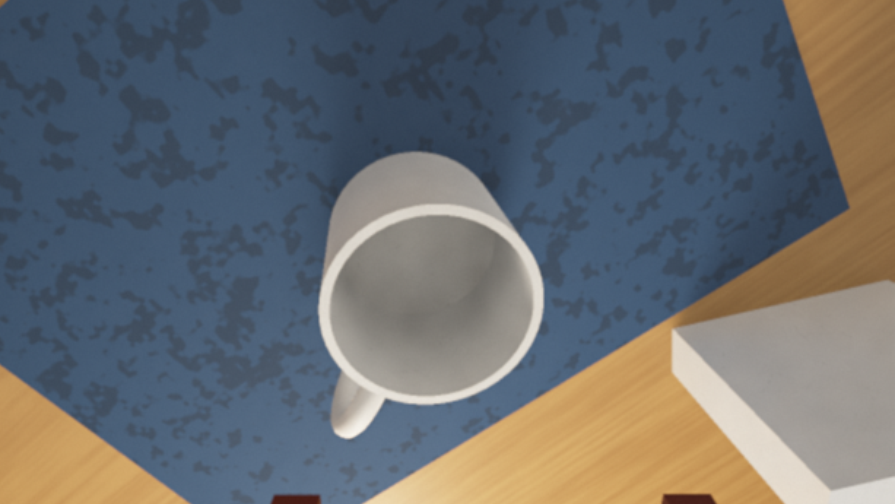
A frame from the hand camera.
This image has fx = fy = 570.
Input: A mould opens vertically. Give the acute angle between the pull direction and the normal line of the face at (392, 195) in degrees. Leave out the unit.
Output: 90
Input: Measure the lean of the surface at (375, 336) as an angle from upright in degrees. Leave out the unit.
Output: 0
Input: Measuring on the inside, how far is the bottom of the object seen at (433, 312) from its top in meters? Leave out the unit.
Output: 0.059
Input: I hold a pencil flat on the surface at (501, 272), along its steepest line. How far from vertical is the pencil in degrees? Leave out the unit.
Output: 0
